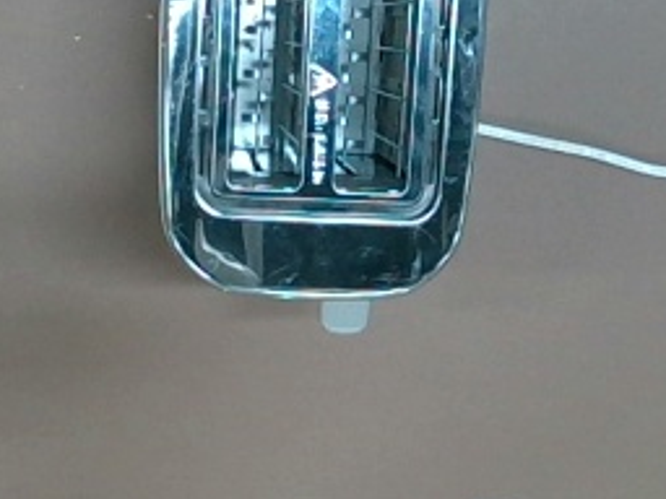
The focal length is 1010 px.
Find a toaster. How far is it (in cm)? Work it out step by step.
Pixel: (323, 66)
Edges: (162, 31), (479, 50)
Apparent size = sqrt((479 - 162)**2 + (50 - 31)**2) = 318 px
True size ~ 15.2 cm
Distance = focal length * true size / apparent size = 1010 * 15.2 / 318 = 48.3 cm
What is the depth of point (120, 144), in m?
0.66
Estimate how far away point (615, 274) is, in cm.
68.8
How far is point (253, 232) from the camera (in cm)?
49.1
